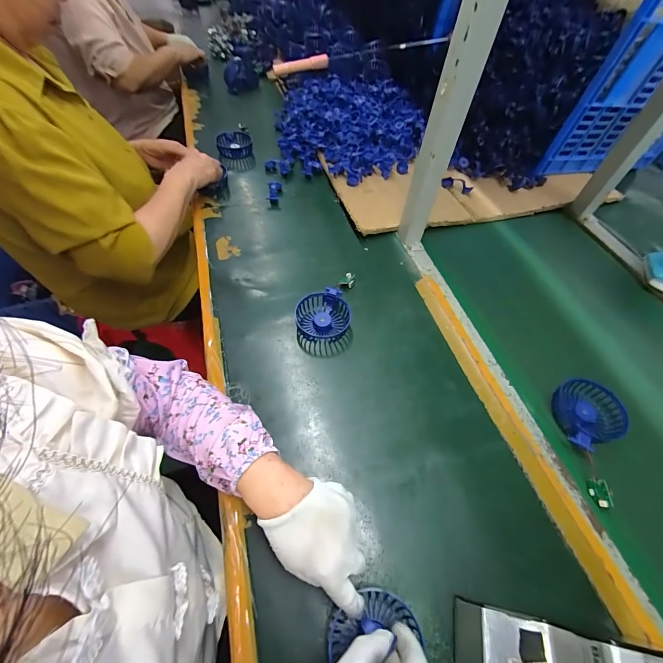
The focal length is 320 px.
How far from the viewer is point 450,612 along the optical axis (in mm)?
330

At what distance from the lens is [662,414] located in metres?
0.47

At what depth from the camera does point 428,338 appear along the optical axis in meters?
0.53

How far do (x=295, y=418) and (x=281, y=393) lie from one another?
0.04 metres

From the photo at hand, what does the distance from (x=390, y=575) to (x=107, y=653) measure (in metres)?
0.26

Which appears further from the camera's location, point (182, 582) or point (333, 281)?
point (333, 281)

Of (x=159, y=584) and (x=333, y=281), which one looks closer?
(x=159, y=584)

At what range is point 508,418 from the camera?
0.45 m

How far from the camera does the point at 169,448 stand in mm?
391

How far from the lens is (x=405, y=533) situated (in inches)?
14.54

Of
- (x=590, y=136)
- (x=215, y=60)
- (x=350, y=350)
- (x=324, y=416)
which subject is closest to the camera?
(x=324, y=416)

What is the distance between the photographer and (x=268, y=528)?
30.7cm

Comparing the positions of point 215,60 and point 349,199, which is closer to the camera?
point 349,199

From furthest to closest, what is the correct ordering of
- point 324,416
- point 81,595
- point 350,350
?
point 350,350 > point 324,416 > point 81,595

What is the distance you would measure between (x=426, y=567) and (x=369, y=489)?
96 mm

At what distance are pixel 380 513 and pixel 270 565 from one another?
13.5 cm

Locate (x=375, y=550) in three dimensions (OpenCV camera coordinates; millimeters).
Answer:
(49, 246, 361)

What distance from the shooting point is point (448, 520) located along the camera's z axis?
37.3 cm

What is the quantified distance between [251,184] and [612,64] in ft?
2.45

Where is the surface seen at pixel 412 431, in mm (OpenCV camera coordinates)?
(110, 136, 438)

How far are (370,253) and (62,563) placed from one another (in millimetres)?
584

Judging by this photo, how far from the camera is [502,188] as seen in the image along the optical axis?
30.30 inches

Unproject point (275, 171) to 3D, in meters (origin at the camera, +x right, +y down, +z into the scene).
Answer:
(-0.135, -0.385, 0.774)
